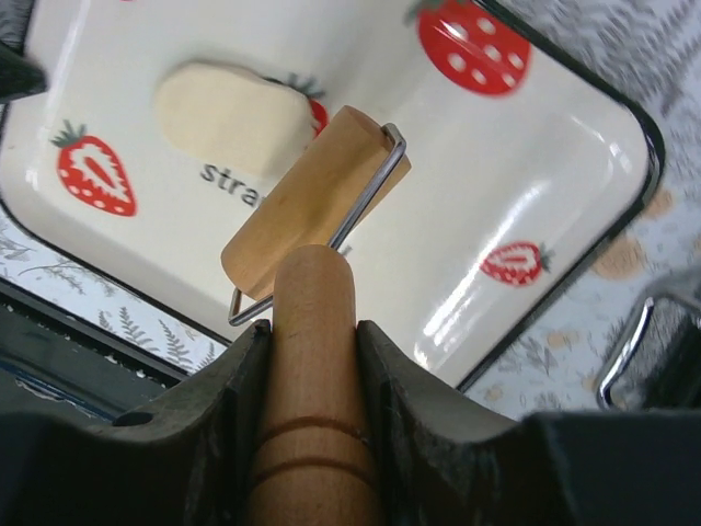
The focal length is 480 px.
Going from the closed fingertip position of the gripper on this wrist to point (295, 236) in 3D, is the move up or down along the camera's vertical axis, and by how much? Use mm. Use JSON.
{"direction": "up", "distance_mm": 32}

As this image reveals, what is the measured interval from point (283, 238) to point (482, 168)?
144 millimetres

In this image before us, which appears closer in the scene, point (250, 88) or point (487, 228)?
point (250, 88)

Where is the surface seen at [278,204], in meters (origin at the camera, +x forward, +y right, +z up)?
(0.205, -0.031, 0.025)

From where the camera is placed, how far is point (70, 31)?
0.27m

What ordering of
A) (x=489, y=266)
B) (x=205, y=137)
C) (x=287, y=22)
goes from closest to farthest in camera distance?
(x=287, y=22) < (x=205, y=137) < (x=489, y=266)

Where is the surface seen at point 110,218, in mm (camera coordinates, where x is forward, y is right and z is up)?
(317, -167, 31)

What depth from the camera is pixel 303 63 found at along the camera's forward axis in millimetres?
272

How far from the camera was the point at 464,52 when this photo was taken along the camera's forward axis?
26.6 centimetres

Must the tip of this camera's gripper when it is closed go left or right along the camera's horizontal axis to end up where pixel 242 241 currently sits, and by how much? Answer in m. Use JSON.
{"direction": "left", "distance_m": 0.038}

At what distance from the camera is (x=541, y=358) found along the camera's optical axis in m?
0.34

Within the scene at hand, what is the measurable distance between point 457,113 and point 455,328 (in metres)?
0.14

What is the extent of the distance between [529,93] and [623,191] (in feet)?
0.27

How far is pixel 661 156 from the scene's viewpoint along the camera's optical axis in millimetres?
285

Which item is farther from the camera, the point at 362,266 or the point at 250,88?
the point at 362,266

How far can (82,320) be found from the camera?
35.6cm

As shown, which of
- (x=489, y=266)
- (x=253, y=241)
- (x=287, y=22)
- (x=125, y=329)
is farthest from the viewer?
(x=125, y=329)

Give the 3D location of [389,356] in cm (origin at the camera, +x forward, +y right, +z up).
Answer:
(10.7, 0.9, -2.1)

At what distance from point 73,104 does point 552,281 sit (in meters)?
0.33

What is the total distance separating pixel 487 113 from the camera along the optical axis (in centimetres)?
27.7

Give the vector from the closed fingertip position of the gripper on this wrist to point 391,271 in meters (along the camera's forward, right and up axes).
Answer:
(0.172, 0.038, 0.014)

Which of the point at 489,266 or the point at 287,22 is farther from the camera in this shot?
the point at 489,266

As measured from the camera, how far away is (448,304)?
0.33 meters

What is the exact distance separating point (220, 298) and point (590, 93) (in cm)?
26.4

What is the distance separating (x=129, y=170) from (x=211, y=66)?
0.09 m

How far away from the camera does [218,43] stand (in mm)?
269

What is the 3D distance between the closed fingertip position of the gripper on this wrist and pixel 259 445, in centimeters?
5.5
